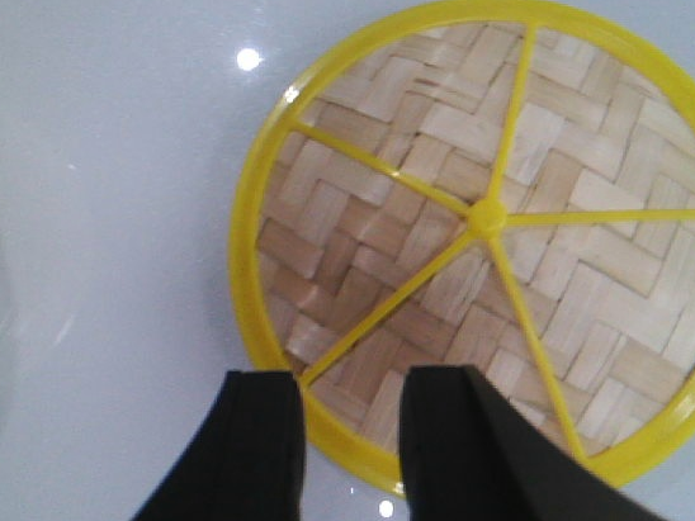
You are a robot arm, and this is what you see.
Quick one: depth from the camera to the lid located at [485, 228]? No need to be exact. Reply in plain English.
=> The depth of the lid located at [485, 228] is 0.24 m.
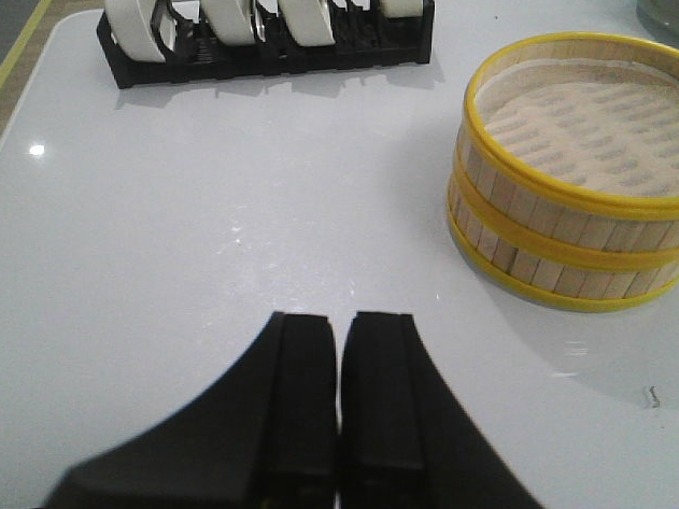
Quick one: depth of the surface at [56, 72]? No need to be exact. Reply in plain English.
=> The depth of the surface at [56, 72] is 0.70 m.
